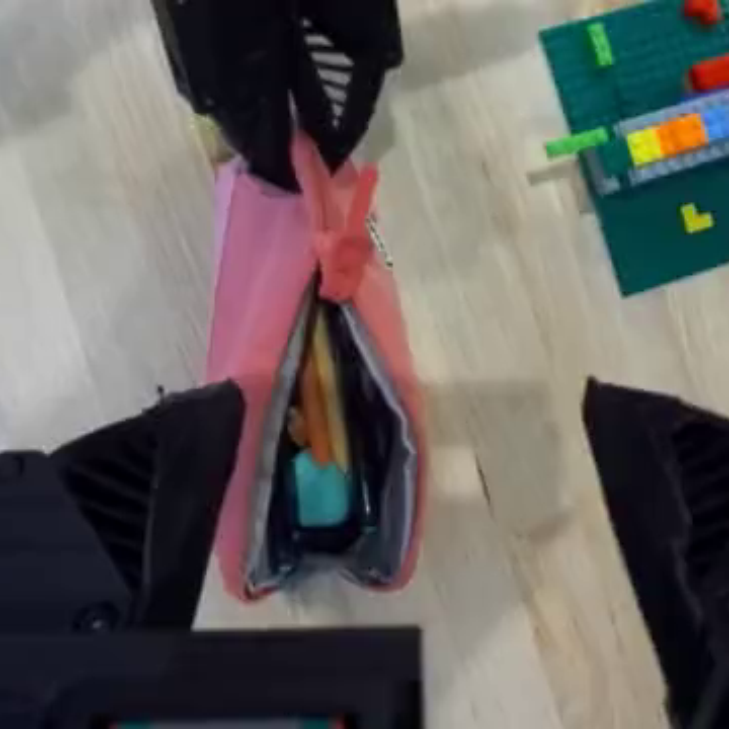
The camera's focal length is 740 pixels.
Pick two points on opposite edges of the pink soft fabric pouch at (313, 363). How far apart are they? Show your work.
Physical size: about 20.4 cm
Edge pixels: (303, 136), (323, 567)
Size in pixels = sqrt((323 - 303)^2 + (567 - 136)^2) = 431 px
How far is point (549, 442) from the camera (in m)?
0.42
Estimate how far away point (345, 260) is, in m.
0.31
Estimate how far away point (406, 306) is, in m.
0.41
